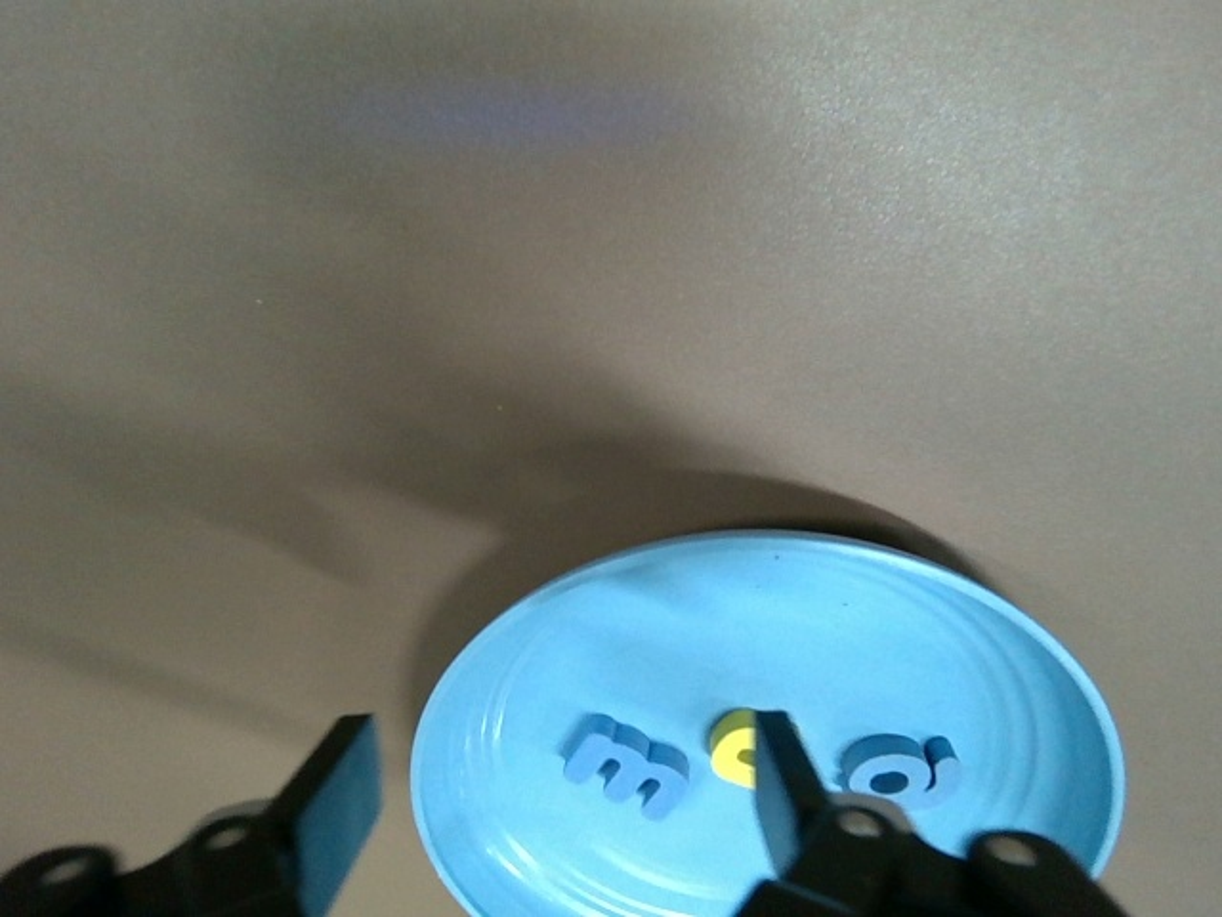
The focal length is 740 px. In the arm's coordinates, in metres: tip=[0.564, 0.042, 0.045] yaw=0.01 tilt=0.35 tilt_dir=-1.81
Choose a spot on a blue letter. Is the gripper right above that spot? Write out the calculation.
Blue letter: at (627, 761)
Going straight down, the gripper lands at: (587, 615)
Gap right in the picture ≈ 0.011 m
Gap up in the picture ≈ -0.053 m
Picture right, in the arm's axes = (cos(yaw), sin(yaw)) = (cos(0.01), sin(0.01)) = (1.000, 0.010)
Picture up, in the arm's axes = (-sin(yaw), cos(yaw)) = (-0.010, 1.000)
Move = gap right × picture right + gap up × picture up = 0.011 × (1.000, 0.010) + (-0.053) × (-0.010, 1.000) = (0.012, -0.053) m
Goal = tip + move = (0.564, 0.042) + (0.012, -0.053) = (0.576, -0.011) m
Distance to move = √(0.012² + (-0.053)²) = 0.054 m
Lined up (within 0.02 m)? 0.054 ≥ 0.02, so no
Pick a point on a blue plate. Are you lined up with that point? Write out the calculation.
Blue plate: at (802, 633)
Going straight down, the gripper lands at: (587, 615)
Gap right in the picture ≈ 0.059 m
Gap up in the picture ≈ -0.006 m
Picture right, in the arm's axes = (cos(yaw), sin(yaw)) = (cos(0.01), sin(0.01)) = (1.000, 0.010)
Picture up, in the arm's axes = (-sin(yaw), cos(yaw)) = (-0.010, 1.000)
Move = gap right × picture right + gap up × picture up = 0.059 × (1.000, 0.010) + (-0.006) × (-0.010, 1.000) = (0.059, -0.005) m
Goal = tip + move = (0.564, 0.042) + (0.059, -0.005) = (0.623, 0.037) m
Distance to move = √(0.059² + (-0.005)²) = 0.059 m
Lined up (within 0.02 m)? 0.059 ≥ 0.02, so no
